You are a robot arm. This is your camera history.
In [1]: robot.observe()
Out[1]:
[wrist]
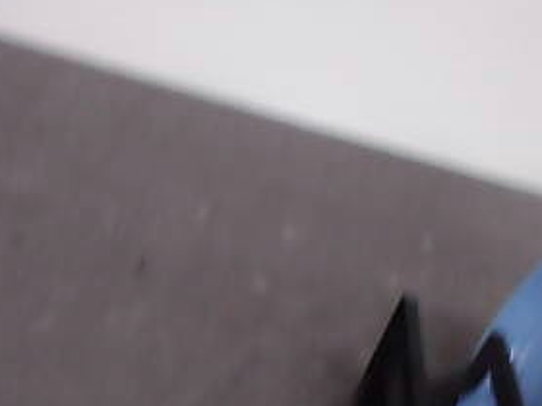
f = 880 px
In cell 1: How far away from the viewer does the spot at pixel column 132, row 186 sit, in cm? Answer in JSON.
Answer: {"estimate_cm": 62.9}
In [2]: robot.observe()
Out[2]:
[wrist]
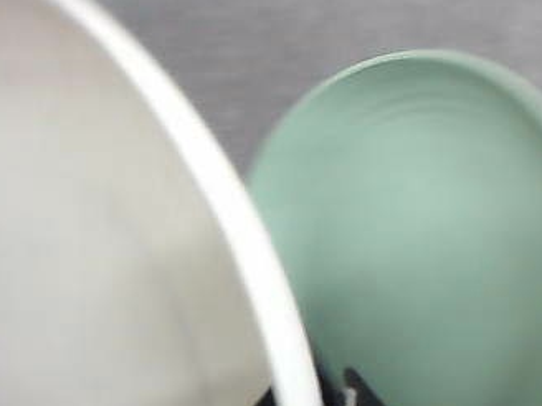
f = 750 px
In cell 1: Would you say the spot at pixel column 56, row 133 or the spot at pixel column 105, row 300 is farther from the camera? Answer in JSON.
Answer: {"estimate": "spot at pixel column 56, row 133"}
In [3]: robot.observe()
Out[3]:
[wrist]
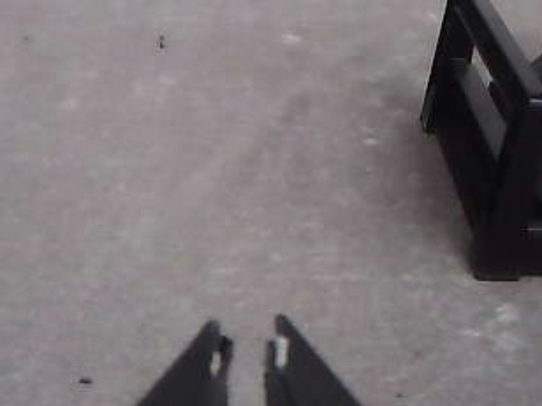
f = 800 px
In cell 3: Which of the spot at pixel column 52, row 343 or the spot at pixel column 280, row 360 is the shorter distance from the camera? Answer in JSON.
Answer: {"estimate": "spot at pixel column 280, row 360"}
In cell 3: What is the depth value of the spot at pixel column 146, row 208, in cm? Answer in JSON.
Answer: {"estimate_cm": 33.2}
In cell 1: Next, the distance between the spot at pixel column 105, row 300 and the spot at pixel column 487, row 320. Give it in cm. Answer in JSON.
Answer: {"estimate_cm": 26.6}
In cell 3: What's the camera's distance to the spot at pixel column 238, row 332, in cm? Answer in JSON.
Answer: {"estimate_cm": 28.1}
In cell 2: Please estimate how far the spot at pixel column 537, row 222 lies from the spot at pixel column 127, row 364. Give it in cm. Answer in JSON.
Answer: {"estimate_cm": 19.5}
